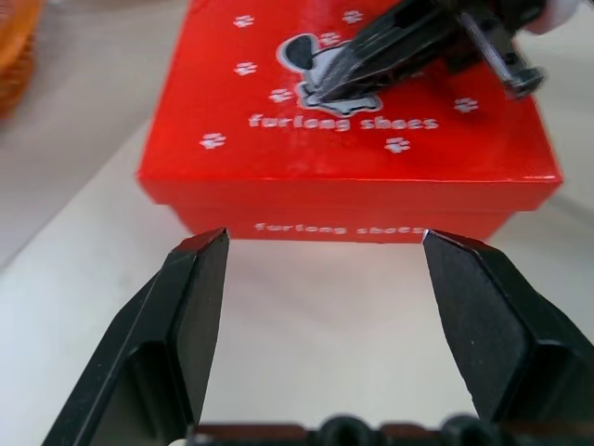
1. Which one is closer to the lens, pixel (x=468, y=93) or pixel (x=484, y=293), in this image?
That would be pixel (x=484, y=293).
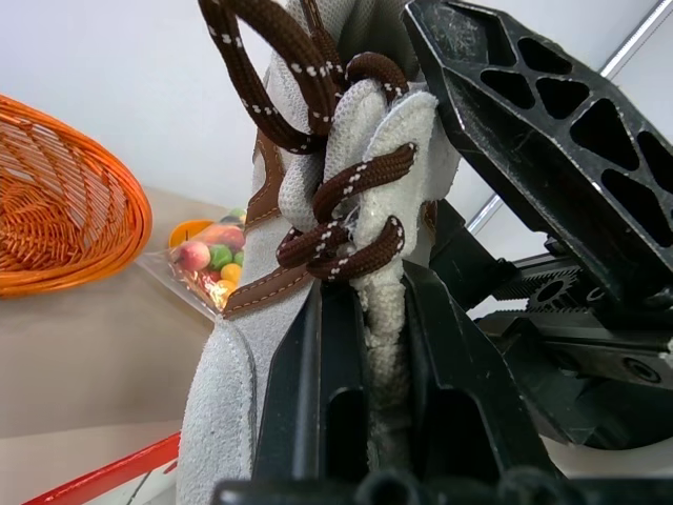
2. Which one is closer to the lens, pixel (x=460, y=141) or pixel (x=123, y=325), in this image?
That would be pixel (x=460, y=141).
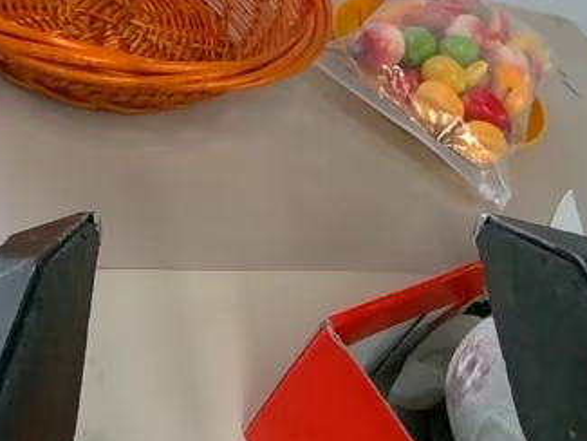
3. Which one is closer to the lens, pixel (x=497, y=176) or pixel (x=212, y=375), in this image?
That would be pixel (x=212, y=375).
